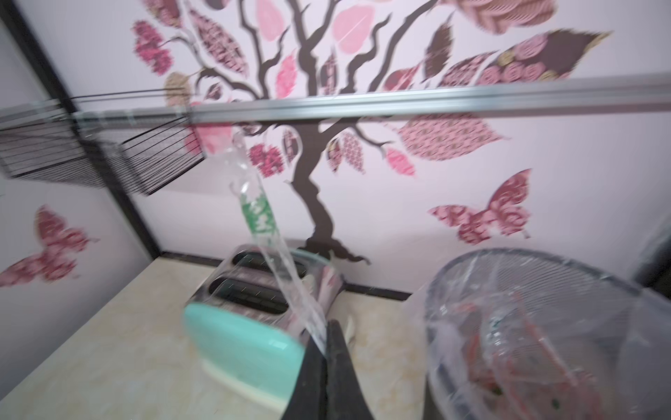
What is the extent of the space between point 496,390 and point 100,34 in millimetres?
864

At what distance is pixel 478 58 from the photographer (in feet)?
1.102

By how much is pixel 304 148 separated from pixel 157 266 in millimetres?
611

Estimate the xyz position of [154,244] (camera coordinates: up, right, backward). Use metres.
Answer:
(-0.133, -0.576, -0.783)

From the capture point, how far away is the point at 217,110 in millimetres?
449

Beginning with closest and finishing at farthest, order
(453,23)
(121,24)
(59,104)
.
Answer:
(453,23) → (121,24) → (59,104)

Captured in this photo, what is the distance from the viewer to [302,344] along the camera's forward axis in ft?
1.044

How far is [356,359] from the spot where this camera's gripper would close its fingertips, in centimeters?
43.9

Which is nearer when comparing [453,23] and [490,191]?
[453,23]

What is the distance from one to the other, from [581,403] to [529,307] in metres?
0.094

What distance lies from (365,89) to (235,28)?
0.790 ft

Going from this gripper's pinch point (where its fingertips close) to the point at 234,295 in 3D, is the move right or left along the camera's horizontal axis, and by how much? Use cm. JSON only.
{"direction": "left", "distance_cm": 14.9}

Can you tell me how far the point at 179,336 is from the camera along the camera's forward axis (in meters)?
0.536

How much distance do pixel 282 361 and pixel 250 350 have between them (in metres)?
0.050

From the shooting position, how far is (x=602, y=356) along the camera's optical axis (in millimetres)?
260

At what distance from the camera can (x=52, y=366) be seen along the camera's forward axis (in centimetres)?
50.8

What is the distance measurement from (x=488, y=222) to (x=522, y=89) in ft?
0.786

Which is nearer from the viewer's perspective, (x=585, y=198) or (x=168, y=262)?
(x=585, y=198)

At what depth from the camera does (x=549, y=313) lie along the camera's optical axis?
0.962 ft

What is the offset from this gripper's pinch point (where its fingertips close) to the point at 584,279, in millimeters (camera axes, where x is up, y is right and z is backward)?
(-31, 290, -170)

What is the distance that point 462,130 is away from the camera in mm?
396

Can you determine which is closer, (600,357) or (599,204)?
(600,357)

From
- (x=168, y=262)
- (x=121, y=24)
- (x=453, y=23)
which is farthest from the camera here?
(x=168, y=262)

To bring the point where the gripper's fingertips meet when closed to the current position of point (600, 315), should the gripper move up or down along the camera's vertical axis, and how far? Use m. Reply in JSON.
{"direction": "down", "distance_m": 0.066}

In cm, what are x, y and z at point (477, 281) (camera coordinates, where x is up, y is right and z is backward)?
(-9.2, 18.7, -29.1)

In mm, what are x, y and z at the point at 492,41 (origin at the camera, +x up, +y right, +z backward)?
(206, 228, -323)

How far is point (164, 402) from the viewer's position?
0.434 m
